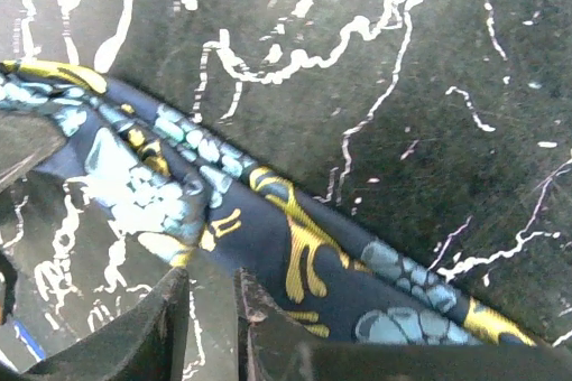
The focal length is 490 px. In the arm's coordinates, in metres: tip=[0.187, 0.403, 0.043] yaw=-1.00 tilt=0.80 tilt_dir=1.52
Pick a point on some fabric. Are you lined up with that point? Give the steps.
Fabric: pixel (184, 192)
Where the gripper would land if lowered straight down: (233, 261)
Gap right in the picture ≈ -0.014 m
Gap up in the picture ≈ 0.023 m
Picture right, in the arm's axes = (cos(yaw), sin(yaw)) = (cos(-1.00), sin(-1.00)) = (0.540, -0.841)
Picture up, in the arm's axes = (-sin(yaw), cos(yaw)) = (0.841, 0.540)
Move = gap right × picture right + gap up × picture up = -0.014 × (0.540, -0.841) + 0.023 × (0.841, 0.540) = (0.012, 0.024) m
Goal = tip + move = (0.187, 0.403) + (0.012, 0.024) = (0.199, 0.427) m
Distance to move = √(0.012² + 0.024²) = 0.027 m
Lined up (within 0.02 m)? 0.027 ≥ 0.02, so no
